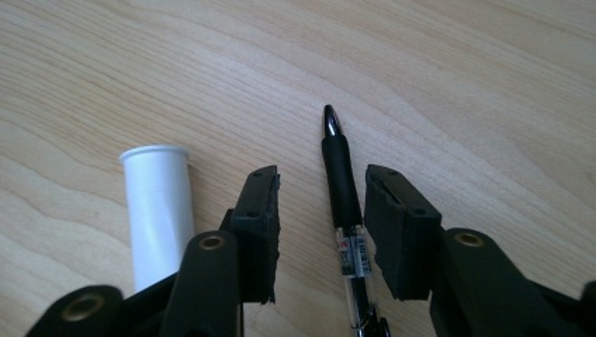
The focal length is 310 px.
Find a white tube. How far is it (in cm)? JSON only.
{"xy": [160, 211], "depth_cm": 11.4}
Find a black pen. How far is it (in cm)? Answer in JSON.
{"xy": [342, 183], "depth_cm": 12.7}
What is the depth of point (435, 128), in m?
0.140
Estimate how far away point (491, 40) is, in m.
0.150
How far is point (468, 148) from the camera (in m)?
0.137
